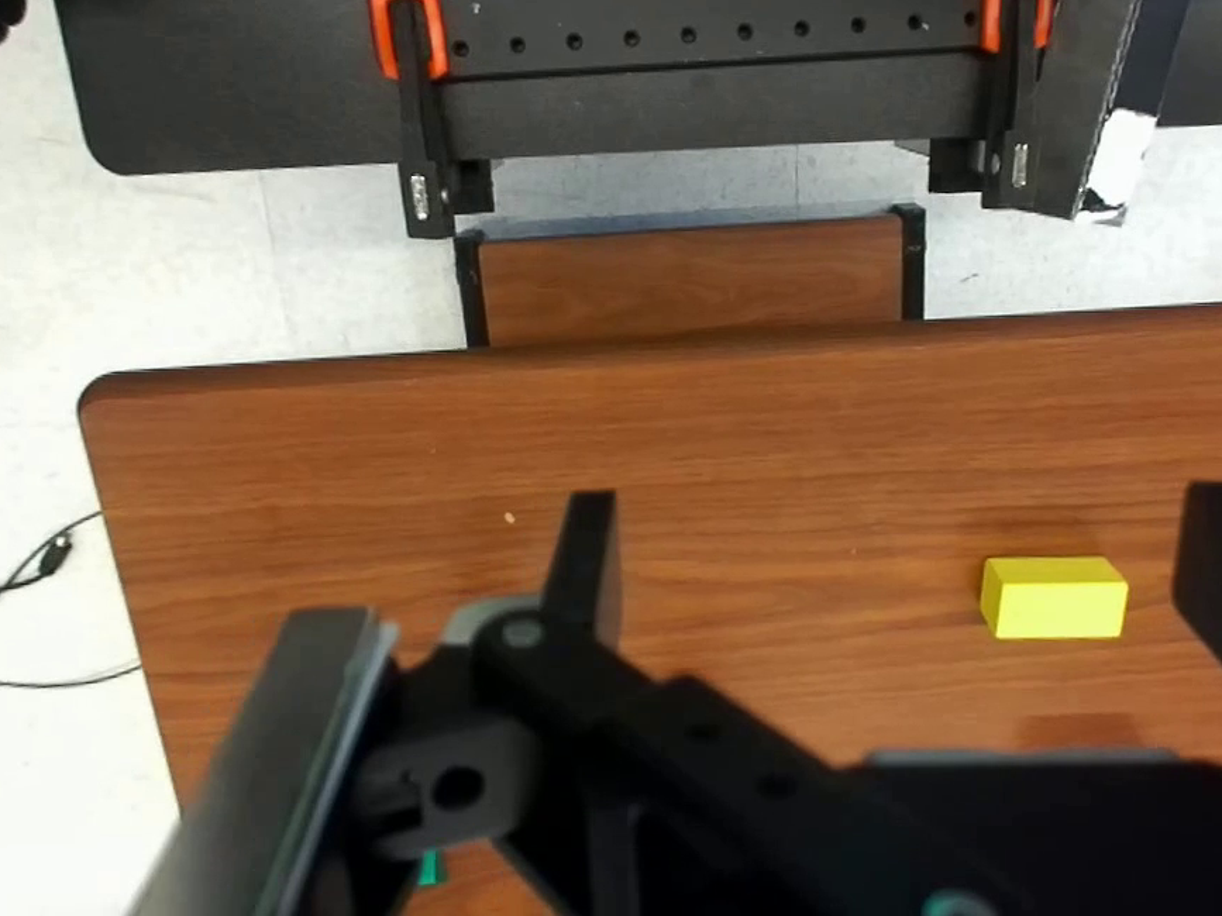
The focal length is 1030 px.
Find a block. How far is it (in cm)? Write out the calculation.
Pixel: (1050, 596)
Endpoints: (981, 598), (1126, 598)
Size in pixels = 1126 - 981 = 145 px
Real size ≈ 6.7 cm
Depth = focal length * real size / size in pixels = 1030 * 6.7 / 145 = 47.6 cm
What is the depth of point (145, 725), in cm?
141.6
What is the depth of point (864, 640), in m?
0.528
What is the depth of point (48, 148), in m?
1.181
